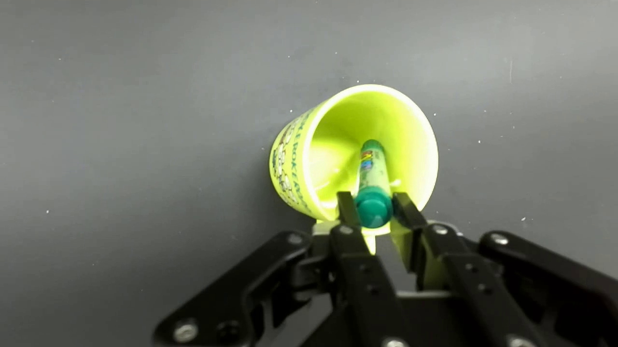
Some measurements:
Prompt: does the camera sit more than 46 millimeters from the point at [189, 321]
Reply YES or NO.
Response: YES

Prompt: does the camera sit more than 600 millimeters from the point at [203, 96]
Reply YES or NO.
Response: NO

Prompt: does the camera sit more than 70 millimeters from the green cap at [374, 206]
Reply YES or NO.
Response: YES

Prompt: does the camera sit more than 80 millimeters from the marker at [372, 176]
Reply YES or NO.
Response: YES

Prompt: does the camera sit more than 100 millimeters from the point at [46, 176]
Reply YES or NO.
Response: YES

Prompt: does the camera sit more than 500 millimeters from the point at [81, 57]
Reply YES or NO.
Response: NO

